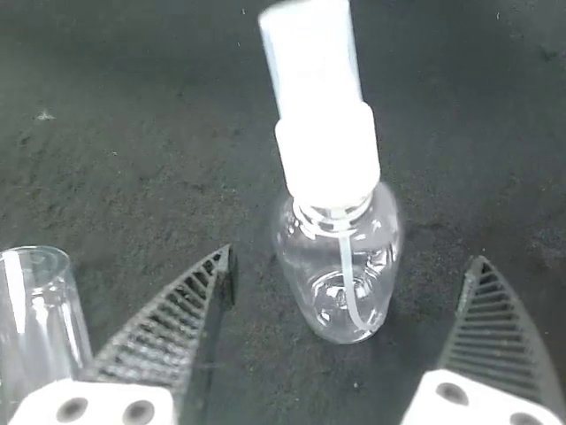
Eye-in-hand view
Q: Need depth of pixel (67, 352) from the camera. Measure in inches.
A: 8.1 inches
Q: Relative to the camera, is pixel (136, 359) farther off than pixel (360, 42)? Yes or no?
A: no
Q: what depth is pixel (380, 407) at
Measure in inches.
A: 6.8 inches
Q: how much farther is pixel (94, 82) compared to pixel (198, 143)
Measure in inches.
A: 2.1 inches
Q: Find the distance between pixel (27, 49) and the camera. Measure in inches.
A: 14.5 inches
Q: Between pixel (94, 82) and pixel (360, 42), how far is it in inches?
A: 8.3 inches
